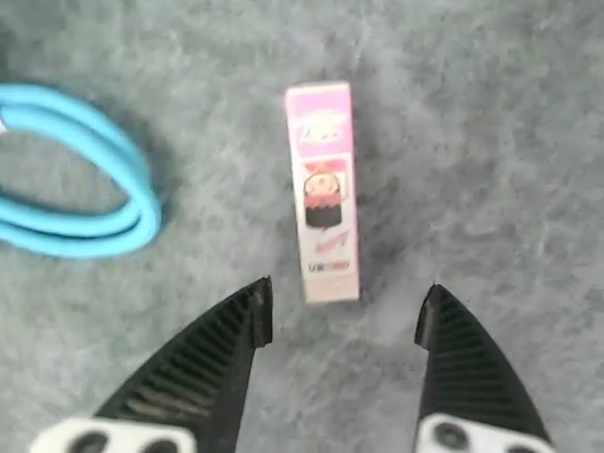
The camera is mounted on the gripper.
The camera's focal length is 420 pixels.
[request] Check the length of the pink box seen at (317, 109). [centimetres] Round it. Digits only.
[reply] 6
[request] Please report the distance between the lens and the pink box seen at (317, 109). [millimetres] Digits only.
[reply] 108
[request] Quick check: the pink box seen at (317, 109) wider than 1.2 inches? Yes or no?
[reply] No
